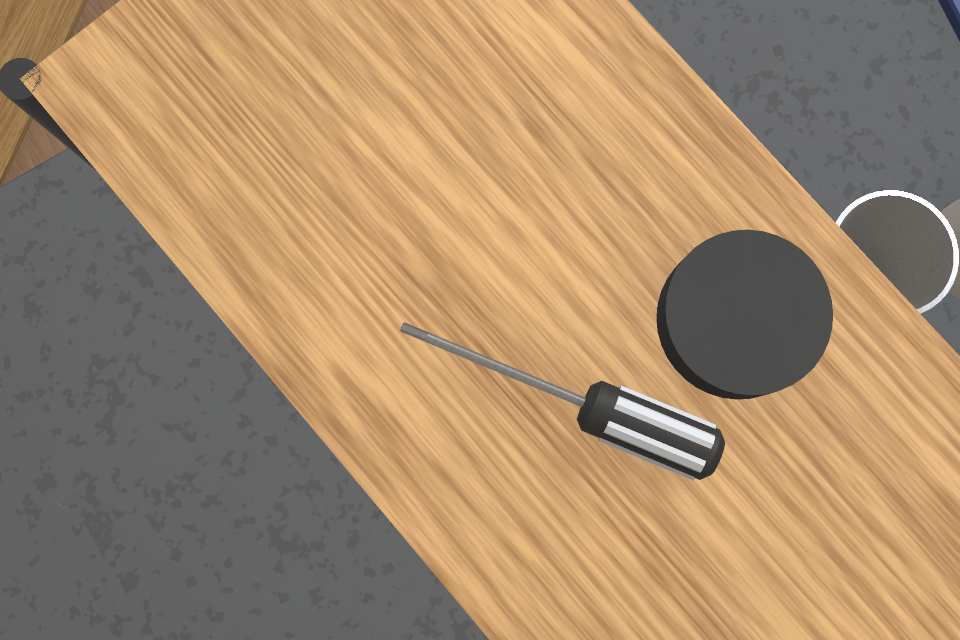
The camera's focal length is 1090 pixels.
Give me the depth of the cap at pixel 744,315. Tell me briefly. Maybe 39 cm.
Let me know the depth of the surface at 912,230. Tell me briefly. About 66 cm.
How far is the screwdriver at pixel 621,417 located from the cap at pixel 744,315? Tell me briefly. Somewhere around 6 cm.
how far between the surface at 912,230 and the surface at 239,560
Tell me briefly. The distance is about 47 cm.
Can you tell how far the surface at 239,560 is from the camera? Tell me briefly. About 69 cm from the camera.
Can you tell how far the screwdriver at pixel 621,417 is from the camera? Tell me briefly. About 38 cm from the camera.
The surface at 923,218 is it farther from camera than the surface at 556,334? Yes
